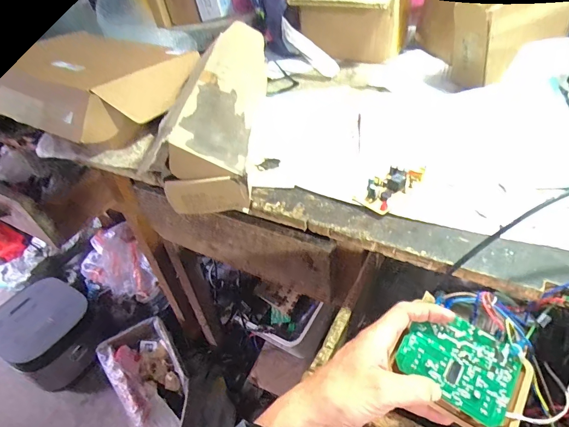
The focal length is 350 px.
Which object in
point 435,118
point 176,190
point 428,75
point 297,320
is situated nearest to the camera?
point 176,190

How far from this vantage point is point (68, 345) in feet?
3.496

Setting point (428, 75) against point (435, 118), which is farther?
point (428, 75)

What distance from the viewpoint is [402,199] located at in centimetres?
43.4

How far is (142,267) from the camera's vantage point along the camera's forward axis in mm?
1185

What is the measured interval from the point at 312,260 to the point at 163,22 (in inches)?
32.64

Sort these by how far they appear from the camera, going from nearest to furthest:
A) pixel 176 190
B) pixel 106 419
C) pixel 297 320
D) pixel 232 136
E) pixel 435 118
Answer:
pixel 176 190, pixel 232 136, pixel 435 118, pixel 297 320, pixel 106 419

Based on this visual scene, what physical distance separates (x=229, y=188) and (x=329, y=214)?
12.6cm

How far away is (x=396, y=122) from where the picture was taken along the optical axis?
589 mm

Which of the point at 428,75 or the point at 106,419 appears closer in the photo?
the point at 428,75

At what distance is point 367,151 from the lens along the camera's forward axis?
1.744ft

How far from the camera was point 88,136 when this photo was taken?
0.615 m

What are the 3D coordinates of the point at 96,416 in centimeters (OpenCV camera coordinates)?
(-58.2, 62.8, 109.1)

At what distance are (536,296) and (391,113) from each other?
0.378 meters

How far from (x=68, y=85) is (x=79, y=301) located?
0.722 metres

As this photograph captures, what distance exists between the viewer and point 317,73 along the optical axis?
75.1cm

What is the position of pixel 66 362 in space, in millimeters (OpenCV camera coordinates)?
(-683, 467, 1104)

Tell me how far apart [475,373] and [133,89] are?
0.632 m

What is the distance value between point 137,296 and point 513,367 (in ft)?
3.796

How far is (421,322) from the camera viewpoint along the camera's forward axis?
0.339 m

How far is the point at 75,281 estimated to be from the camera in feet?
4.250

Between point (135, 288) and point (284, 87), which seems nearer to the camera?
point (284, 87)

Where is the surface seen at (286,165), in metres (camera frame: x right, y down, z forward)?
(0.004, -0.073, 0.528)
